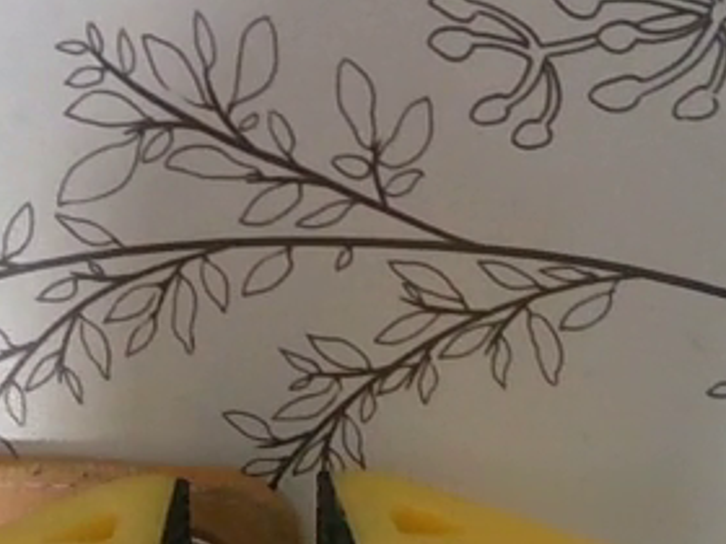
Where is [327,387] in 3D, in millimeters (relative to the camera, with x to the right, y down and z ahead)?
(-3, 11, 97)

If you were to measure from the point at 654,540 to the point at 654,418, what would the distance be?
12 millimetres

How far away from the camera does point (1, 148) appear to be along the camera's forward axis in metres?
0.090

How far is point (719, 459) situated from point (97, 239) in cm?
6.1

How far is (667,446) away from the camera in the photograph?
9.9cm

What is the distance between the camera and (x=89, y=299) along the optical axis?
0.094 m

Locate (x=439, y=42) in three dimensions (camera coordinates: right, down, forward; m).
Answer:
(0.007, -0.020, 0.087)

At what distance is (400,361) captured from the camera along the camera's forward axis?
0.097 metres

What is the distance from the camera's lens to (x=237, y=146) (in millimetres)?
90

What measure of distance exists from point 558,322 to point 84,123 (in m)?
0.047

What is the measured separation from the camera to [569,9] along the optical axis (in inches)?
3.42

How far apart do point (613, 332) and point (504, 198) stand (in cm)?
1.6

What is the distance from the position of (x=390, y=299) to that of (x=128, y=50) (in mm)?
33

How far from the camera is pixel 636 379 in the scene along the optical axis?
9.7 centimetres

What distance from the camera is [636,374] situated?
0.097 m

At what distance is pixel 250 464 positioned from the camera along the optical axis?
0.327 feet

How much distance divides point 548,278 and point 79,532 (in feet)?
0.150

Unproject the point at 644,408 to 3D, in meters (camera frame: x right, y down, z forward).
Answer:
(0.025, 0.012, 0.098)
